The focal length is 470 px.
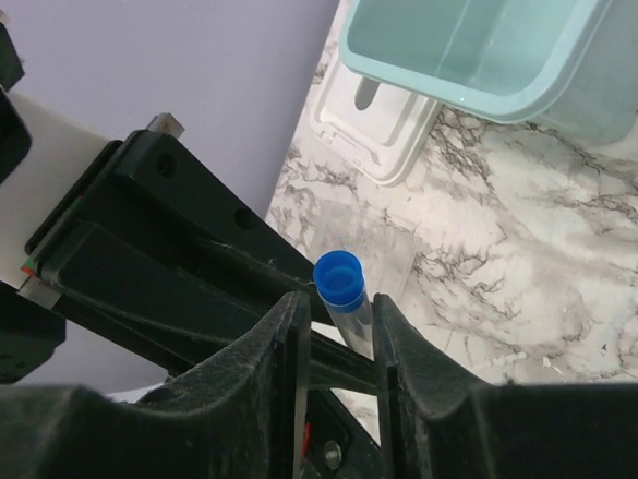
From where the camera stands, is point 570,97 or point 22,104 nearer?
point 22,104

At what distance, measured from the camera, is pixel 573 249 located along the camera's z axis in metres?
0.35

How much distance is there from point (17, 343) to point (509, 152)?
1.247 feet

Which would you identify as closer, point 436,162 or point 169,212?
point 169,212

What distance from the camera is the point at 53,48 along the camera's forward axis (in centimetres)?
57.7

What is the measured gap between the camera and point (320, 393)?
22.17 inches

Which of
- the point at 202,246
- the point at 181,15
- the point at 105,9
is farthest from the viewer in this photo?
the point at 181,15

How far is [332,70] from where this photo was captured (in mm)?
626

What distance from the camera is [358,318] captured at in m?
0.14

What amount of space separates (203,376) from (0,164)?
0.11 metres

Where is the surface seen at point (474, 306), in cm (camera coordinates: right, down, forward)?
(14.0, 6.0, 41.4)

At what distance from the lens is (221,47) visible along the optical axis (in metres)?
0.67

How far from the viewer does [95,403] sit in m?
0.04

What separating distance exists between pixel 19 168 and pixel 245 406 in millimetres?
128

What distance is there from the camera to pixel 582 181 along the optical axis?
35.0cm

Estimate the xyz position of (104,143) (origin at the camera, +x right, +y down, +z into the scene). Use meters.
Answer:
(-0.075, -0.034, 0.172)

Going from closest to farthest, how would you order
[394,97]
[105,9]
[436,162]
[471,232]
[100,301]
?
[100,301], [471,232], [436,162], [394,97], [105,9]

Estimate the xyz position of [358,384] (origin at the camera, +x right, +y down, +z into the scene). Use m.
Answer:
(0.014, 0.053, 0.170)

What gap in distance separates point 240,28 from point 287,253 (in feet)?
1.93

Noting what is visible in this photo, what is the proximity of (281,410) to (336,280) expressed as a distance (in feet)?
0.12

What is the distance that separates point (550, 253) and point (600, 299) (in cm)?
5.2

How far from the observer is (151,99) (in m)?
0.65

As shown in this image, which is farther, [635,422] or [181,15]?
[181,15]
